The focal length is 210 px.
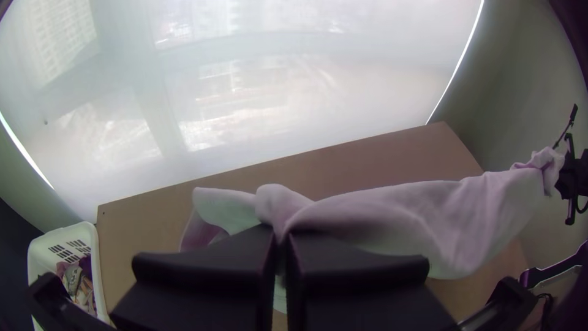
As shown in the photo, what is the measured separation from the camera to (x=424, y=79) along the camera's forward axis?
2.394 feet

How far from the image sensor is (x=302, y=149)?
857 mm

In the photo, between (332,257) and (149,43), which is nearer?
(332,257)

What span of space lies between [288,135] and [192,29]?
1.651 ft

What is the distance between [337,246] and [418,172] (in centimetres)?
56.7

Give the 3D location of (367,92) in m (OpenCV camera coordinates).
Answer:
(0.337, -0.294, 0.715)

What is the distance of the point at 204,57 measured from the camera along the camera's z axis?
0.450m

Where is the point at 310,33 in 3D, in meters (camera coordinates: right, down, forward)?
(0.084, -0.369, 0.483)

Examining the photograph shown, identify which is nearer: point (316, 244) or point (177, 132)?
point (316, 244)

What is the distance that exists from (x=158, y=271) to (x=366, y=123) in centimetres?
94.6

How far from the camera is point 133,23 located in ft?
0.967

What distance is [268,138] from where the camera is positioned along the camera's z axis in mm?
760

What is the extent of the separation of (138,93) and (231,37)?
0.923ft

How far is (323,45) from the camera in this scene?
0.525 m

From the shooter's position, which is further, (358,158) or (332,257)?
(358,158)

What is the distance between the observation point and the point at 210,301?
0.037 metres

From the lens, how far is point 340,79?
63.8 cm
